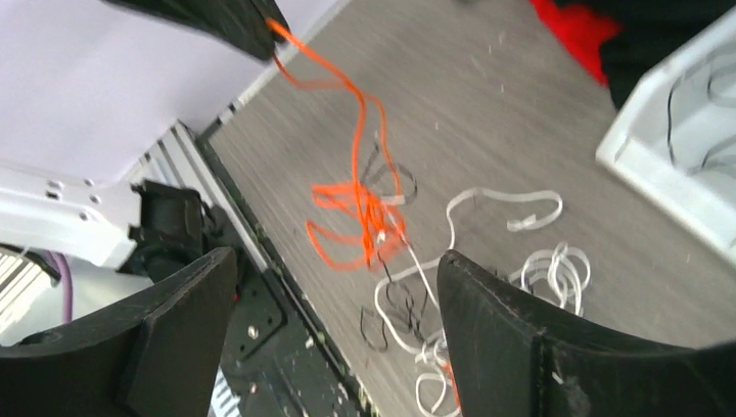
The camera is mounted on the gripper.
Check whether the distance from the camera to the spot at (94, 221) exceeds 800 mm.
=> No
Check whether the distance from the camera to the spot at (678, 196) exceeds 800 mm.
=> No
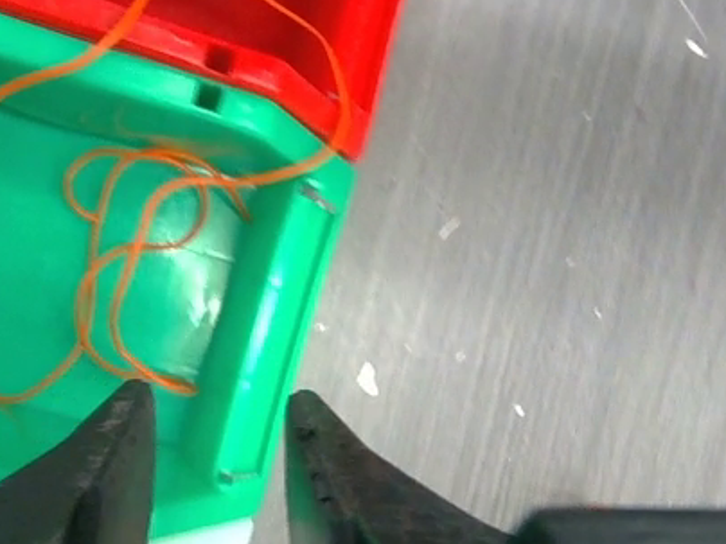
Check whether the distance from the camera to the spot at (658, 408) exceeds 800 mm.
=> No
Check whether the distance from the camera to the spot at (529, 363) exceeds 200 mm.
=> Yes
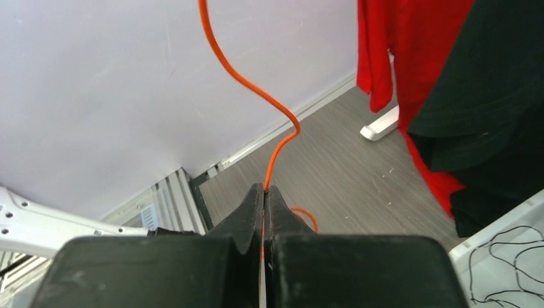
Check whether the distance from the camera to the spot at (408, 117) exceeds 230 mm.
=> Yes
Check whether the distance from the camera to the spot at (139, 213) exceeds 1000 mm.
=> No
